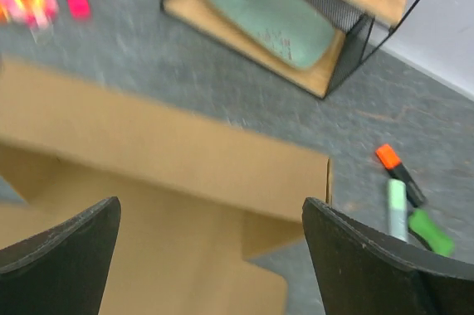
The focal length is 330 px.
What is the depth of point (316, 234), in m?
0.129
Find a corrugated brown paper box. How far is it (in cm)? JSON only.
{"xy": [212, 192], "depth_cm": 23.0}
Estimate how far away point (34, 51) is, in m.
0.429
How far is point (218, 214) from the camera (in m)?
0.411
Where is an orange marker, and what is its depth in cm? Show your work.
Location: (386, 154)
Opposite edges: (381, 146), (420, 204)
Apparent size = √((420 − 381)² + (204 − 146)²) = 70 px
True size ≈ 10.3 cm
Distance = focal length × true size ÷ apparent size = 330 × 10.3 ÷ 70 = 48.6 cm
